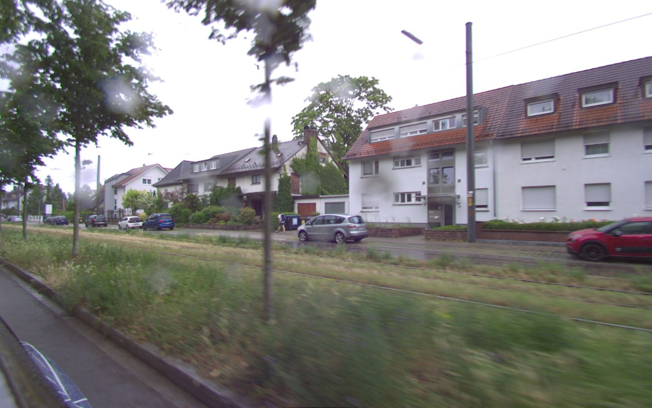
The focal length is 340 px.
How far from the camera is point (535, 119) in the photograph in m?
21.1

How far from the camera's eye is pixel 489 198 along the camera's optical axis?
72.9 feet

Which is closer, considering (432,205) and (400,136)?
(432,205)

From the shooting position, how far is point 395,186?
26811 millimetres

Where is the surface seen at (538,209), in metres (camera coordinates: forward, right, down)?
(20.53, 13.19, 0.41)

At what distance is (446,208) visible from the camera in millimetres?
24141

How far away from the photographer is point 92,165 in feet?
29.3

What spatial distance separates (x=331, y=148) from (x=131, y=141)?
4230 centimetres

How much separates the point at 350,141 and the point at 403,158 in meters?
30.2

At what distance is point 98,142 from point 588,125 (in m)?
22.8

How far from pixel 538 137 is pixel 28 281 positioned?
78.9ft

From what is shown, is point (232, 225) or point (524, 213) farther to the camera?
point (232, 225)

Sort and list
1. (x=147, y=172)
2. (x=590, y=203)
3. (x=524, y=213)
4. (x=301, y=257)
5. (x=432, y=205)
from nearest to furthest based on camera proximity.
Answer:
(x=301, y=257) < (x=590, y=203) < (x=524, y=213) < (x=432, y=205) < (x=147, y=172)

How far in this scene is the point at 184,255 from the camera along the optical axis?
1378 centimetres

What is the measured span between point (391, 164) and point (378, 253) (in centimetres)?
1633

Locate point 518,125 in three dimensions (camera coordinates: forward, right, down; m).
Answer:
(21.54, 12.57, -4.79)

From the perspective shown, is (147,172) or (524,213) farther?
(147,172)

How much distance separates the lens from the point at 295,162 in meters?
36.8

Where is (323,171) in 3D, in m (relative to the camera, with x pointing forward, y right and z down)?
(40.26, 0.30, -3.60)

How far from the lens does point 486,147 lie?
22520 millimetres

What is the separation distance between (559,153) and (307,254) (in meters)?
16.3

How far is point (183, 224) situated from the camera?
38642mm

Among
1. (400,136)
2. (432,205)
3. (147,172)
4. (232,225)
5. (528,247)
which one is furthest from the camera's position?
(147,172)
